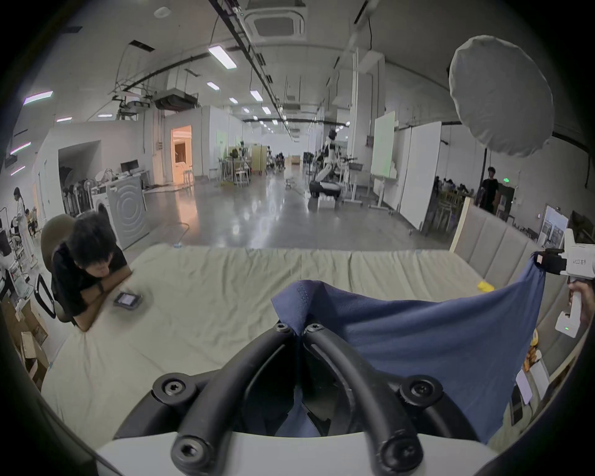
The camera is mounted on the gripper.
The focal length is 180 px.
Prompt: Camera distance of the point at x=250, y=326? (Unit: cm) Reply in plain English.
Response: The camera is separated from the point at x=250, y=326 by 46.9 cm.

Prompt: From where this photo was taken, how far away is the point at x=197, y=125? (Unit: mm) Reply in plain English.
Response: The point at x=197, y=125 appears at a camera distance of 5032 mm.

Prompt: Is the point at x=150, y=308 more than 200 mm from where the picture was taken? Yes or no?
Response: Yes

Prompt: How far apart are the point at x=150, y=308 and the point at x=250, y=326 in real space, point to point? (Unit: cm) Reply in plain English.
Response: The actual distance between the point at x=150, y=308 and the point at x=250, y=326 is close to 38.0 cm.

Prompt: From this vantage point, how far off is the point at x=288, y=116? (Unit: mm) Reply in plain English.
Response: The z-distance from the camera to the point at x=288, y=116 is 5989 mm.

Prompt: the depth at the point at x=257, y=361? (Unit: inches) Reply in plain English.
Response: From the lens, the point at x=257, y=361 is about 2.5 in away.

